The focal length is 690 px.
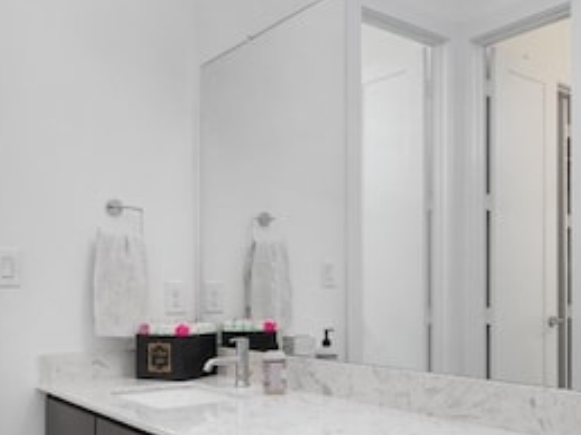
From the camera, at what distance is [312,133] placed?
2.05 m

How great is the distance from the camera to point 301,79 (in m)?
2.11

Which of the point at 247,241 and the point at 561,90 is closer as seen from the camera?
the point at 561,90

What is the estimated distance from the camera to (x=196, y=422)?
4.86 ft

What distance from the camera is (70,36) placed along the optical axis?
2.36 meters

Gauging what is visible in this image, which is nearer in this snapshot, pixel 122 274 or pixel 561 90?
pixel 561 90

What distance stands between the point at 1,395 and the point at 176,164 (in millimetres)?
930

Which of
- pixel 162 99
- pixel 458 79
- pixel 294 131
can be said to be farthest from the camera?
pixel 162 99

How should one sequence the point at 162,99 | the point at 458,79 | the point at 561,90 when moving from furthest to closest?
1. the point at 162,99
2. the point at 458,79
3. the point at 561,90

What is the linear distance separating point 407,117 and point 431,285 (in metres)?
0.42

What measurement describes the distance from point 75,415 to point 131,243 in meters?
0.62

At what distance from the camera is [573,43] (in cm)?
131

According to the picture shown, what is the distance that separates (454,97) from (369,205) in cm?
37

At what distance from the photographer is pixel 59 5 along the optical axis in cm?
236

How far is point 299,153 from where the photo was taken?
211 centimetres

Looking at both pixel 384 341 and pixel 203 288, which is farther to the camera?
pixel 203 288

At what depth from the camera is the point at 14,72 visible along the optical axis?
2.25m

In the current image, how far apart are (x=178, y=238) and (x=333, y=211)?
0.75 metres

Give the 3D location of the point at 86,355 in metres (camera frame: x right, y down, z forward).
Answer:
(-0.63, 0.44, 2.25)

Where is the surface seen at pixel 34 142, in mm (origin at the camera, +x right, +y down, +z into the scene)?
(-757, -215, 2253)

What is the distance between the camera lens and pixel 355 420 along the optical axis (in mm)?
1500

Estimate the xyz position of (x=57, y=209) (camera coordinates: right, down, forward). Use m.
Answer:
(-0.71, -0.01, 2.27)

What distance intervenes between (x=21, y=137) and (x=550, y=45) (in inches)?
62.0
